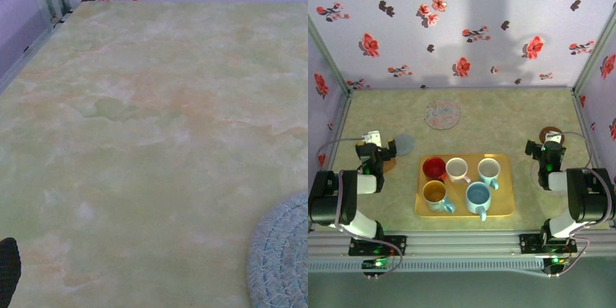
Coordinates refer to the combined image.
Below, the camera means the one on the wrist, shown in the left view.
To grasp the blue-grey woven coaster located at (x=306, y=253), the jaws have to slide right.
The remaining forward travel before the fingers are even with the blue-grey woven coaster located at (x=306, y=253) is 4.6 centimetres.
